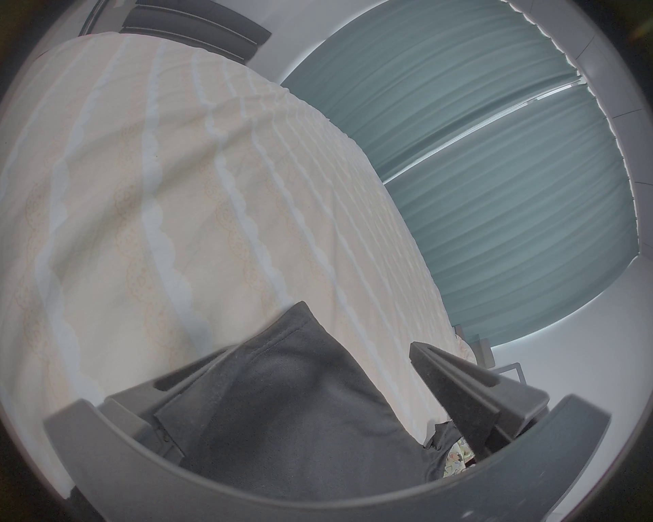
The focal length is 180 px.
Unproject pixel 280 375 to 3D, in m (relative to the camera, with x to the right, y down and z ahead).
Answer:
(-0.030, 0.075, 0.102)

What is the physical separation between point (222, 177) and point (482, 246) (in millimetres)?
1579

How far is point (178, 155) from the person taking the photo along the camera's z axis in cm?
10.9

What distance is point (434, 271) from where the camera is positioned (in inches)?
51.60

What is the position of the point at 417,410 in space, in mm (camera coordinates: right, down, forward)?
(171, 279, 245)

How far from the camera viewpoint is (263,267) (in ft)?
0.479

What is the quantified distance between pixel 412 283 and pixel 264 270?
510 mm

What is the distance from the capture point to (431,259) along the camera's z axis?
1294mm

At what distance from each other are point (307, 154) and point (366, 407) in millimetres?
404

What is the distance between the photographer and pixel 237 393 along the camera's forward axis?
0.257ft

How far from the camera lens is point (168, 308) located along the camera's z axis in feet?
0.264

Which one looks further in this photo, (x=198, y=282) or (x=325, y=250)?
(x=325, y=250)

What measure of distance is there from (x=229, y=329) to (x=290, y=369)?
0.162ft

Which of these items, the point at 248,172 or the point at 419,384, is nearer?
the point at 248,172

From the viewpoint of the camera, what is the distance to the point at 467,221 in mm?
1071

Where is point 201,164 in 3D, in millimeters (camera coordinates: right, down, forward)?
(-114, -89, 129)

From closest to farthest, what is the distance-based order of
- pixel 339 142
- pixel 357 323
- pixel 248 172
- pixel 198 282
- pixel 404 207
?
pixel 198 282, pixel 248 172, pixel 357 323, pixel 339 142, pixel 404 207

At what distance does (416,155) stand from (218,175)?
140.4 centimetres

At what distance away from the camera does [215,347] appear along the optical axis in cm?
9.3

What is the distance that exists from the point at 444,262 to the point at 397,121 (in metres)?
1.153

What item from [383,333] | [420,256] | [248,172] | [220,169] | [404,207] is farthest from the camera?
[404,207]

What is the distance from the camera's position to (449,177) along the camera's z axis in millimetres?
1036

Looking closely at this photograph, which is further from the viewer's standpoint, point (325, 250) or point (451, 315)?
point (451, 315)
